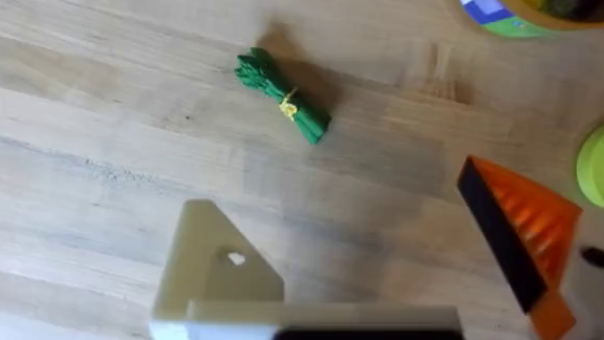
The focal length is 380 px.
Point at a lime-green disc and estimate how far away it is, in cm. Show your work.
Pixel: (599, 154)
Edges: (597, 129), (597, 205)
Span in the image = 205 - 129 = 76 px
Actual span ~ 6.9 cm
Depth = focal length * actual span / span in the image = 380 * 6.9 / 76 = 34.5 cm
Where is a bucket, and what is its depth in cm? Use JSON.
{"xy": [519, 7], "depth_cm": 26.8}
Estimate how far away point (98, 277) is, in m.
0.378
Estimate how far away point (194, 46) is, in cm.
36.5
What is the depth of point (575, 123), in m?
0.357
